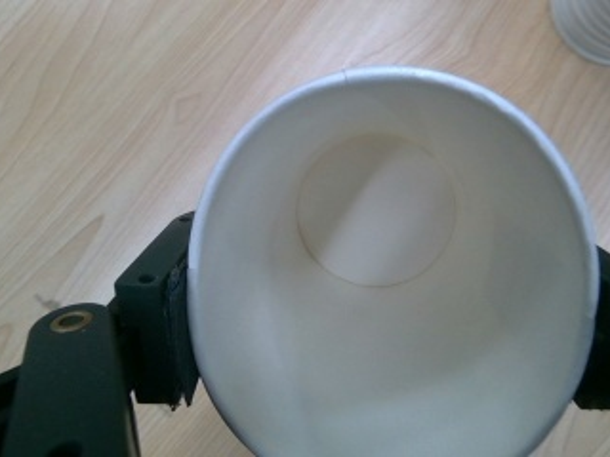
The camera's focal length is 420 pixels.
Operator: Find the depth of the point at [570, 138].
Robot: 23.3 cm
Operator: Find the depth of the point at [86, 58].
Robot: 23.3 cm
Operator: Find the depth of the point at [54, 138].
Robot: 22.8 cm
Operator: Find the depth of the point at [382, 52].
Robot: 23.6 cm
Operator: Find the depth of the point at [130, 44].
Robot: 23.4 cm
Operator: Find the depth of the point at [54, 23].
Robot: 23.5 cm
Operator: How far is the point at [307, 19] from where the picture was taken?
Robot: 23.7 cm
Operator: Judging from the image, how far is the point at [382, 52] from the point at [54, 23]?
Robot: 18.5 cm
